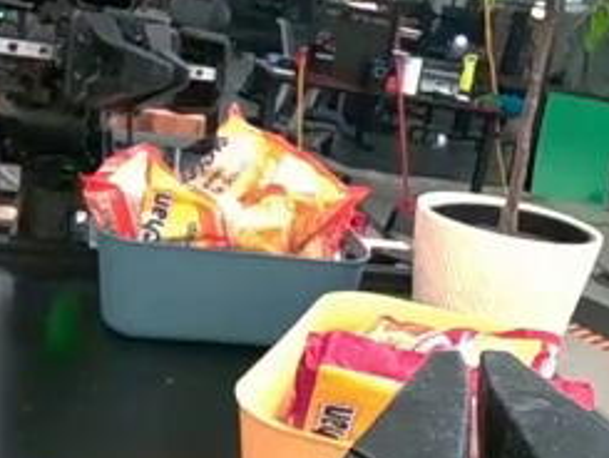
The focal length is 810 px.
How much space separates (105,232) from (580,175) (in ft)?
16.755

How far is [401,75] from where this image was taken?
399.8cm

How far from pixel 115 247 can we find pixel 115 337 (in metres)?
0.069

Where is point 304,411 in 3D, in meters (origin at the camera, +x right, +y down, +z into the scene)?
(0.001, 0.076, 0.339)

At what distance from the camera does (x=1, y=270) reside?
0.700m

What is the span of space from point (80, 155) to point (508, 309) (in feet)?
1.297

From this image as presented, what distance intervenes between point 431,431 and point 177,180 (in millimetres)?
508

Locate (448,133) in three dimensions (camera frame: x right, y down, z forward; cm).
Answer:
(86.7, -56.8, 480.0)

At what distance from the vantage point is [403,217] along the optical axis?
14.141 ft

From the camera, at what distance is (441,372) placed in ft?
0.314

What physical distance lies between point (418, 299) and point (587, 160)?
5.058 metres

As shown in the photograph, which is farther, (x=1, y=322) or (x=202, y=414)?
(x=1, y=322)

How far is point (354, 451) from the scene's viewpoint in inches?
2.93

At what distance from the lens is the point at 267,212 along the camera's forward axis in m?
0.583

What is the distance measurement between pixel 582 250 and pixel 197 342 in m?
0.287

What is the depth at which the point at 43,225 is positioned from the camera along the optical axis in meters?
0.731

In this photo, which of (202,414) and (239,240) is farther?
(239,240)

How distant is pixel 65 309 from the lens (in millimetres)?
643

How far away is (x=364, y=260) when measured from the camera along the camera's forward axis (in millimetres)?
606

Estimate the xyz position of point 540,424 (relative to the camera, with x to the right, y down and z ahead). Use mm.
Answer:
(24, 20, 79)
